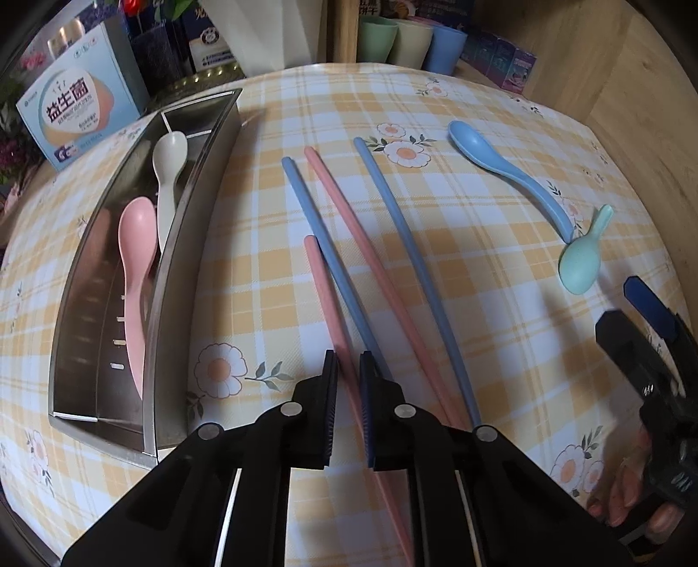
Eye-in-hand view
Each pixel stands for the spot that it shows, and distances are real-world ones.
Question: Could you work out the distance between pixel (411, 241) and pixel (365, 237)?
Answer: A straight line from pixel (411, 241) to pixel (365, 237) would be 28 mm long.

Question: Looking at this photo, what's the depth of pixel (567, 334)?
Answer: Pixel (567, 334) sits 137 mm from the camera.

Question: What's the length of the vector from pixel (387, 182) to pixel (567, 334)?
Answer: The 3D distance between pixel (387, 182) and pixel (567, 334) comes to 171 mm.

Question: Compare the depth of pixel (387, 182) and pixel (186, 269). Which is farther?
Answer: For pixel (387, 182) versus pixel (186, 269), the deeper object is pixel (387, 182).

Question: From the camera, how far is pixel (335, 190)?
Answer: Pixel (335, 190) has a depth from the camera of 174 mm.

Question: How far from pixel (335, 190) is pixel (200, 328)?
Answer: Pixel (335, 190) lies at a distance from pixel (200, 328) of about 123 mm.

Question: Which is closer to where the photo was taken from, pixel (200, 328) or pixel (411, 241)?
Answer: Weighing pixel (200, 328) against pixel (411, 241) for camera distance, the nearer is pixel (200, 328).

